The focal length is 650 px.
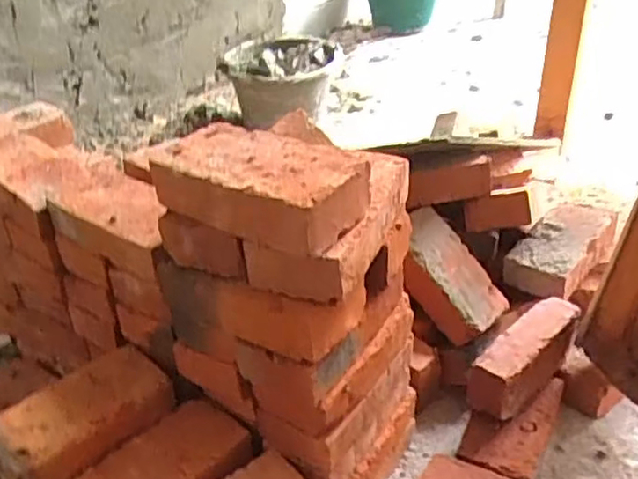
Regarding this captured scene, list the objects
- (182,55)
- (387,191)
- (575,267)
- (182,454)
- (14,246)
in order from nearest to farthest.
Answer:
(387,191) → (182,454) → (14,246) → (575,267) → (182,55)

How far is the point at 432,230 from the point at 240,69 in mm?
618

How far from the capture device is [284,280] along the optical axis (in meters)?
0.472

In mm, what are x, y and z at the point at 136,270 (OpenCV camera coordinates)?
(-167, 29, 587)

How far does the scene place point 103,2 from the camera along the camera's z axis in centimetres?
119.3

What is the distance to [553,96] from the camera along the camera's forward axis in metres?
1.277

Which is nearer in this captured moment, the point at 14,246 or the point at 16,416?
the point at 16,416

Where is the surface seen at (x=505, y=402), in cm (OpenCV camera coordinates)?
(19.1, 16.9, 68.4)

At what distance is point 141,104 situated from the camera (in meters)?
1.381

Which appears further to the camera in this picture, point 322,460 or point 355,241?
point 322,460

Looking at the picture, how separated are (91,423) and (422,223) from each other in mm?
436

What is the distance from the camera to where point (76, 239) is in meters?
0.626

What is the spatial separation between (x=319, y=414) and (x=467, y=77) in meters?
1.283

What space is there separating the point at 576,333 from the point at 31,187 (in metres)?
0.617

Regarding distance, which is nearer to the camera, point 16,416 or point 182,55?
point 16,416

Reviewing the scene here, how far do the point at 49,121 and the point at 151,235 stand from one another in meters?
0.316

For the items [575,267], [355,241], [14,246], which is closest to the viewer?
[355,241]

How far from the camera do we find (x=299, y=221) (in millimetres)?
433

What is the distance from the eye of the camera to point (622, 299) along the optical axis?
721 millimetres

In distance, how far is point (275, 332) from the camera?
489mm

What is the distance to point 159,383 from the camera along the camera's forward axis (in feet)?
1.998

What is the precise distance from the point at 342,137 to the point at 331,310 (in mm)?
993

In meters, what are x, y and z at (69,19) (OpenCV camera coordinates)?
(-0.450, -0.393, 1.163)
